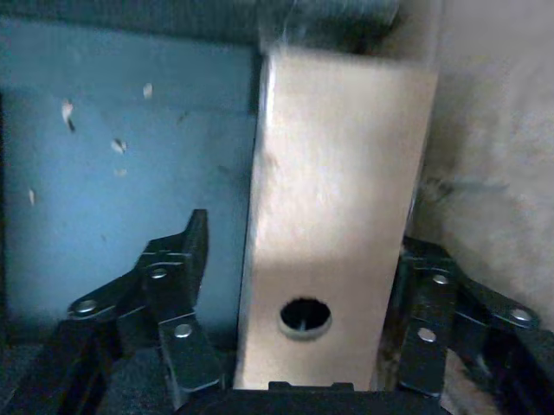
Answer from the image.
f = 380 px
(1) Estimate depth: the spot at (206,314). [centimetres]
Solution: 28.3 cm
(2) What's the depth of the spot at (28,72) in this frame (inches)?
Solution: 8.6 in
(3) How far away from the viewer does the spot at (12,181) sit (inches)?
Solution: 9.6 in
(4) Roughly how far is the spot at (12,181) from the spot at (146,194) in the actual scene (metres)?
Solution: 0.087 m
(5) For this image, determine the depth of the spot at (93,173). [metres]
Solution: 0.250 m
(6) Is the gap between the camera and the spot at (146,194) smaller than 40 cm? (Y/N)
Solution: Y
